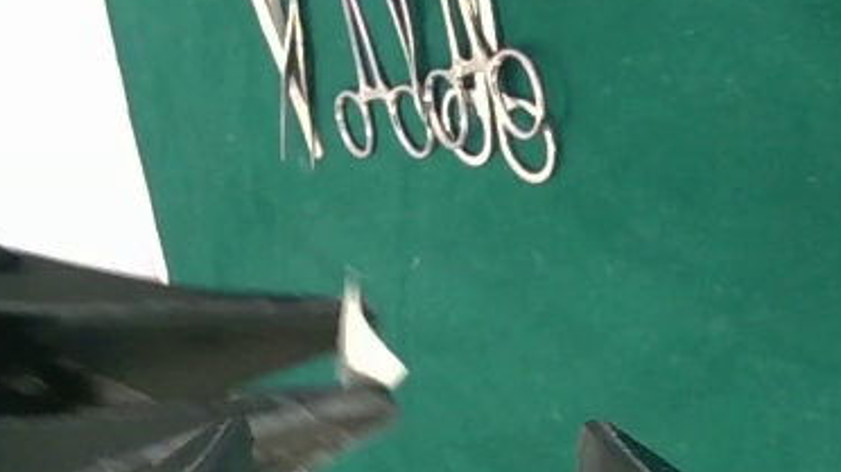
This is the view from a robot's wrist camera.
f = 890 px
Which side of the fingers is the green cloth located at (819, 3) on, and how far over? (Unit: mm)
It's 89 mm right.
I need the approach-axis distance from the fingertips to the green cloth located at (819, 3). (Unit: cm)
9.8 cm.
